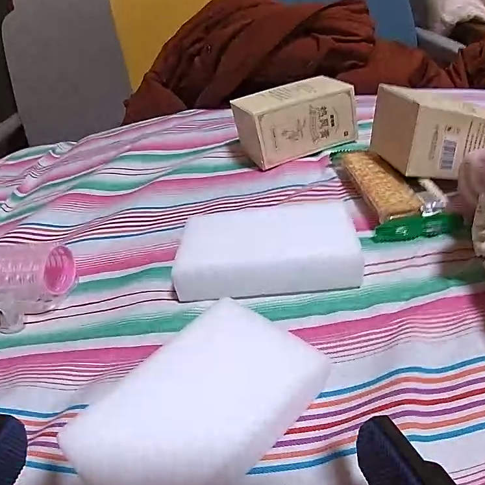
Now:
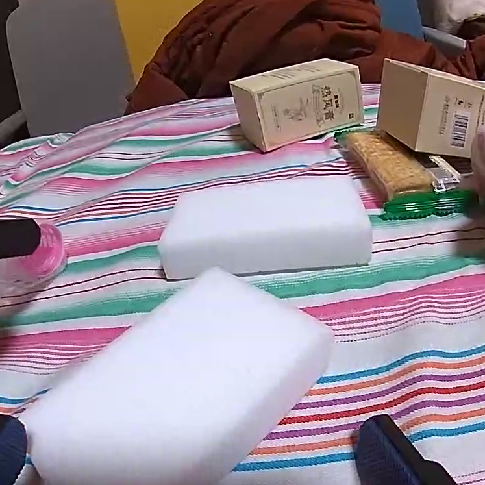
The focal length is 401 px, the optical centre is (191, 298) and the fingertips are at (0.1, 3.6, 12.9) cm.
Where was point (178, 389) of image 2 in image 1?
[198, 408]
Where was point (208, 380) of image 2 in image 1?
[223, 401]
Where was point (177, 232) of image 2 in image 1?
[187, 258]
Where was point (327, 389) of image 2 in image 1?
[324, 403]
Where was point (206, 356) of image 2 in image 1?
[220, 379]
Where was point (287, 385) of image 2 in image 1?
[292, 406]
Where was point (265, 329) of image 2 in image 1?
[271, 358]
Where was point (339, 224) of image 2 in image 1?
[333, 252]
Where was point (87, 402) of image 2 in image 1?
[118, 419]
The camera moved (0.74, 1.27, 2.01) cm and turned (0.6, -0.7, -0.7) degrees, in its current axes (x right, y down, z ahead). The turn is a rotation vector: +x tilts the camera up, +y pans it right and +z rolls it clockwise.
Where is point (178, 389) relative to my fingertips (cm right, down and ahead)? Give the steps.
Match in image 1: (198, 408)
Lens distortion: small
Corrected for the turn = (198, 408) rotated by (-0.6, 0.7, 0.7) degrees = (202, 413)
Disparity in x = 202 - 178 = 24 px
Pixels from centre = 202 - 191 = 11 px
Depth = (focal length × move right - pixels from centre × move ahead) / disparity = (401 × 0.74 - 11 × 2.01) / 24 = (296.74 - 22.11) / 24 = 274.63 / 24 = 11.4 cm
Right of the camera = (x - centre x) × depth / focal length = (178 - 191) × 11.4 / 401 = -0.4 cm
Down from the camera = (y - centre y) × depth / focal length = (389 - 298) × 11.4 / 401 = 2.6 cm
From the fingertips = (right, down, depth) - fingertips = (-0.4, 2.6, 11.4) - (0.1, 3.6, 12.9) = (-0.5, -1.0, -1.5) cm
Between the fingers? maybe
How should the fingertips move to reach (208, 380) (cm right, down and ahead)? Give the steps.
Match in image 1: (223, 401)
Lens distortion: small
Corrected for the turn = (223, 401) rotated by (-0.6, 0.7, 0.7) degrees = (227, 406)
Disparity in y = 406 - 380 = 26 px
Pixels from centre = 406 - 298 = 108 px
Depth = (focal length × move down - pixels from centre × move ahead) / disparity = (401 × 1.27 - 108 × 2.01) / 26 = (509.27 - 217.08) / 26 = 292.19 / 26 = 11.2 cm
Right of the camera = (x - centre x) × depth / focal length = (208 - 191) × 11.2 / 401 = 0.5 cm
Down from the camera = (y - centre y) × depth / focal length = (380 - 298) × 11.2 / 401 = 2.3 cm
From the fingertips = (right, down, depth) - fingertips = (0.5, 2.3, 11.2) - (0.1, 3.6, 12.9) = (0.4, -1.3, -1.7) cm
Between the fingers? maybe
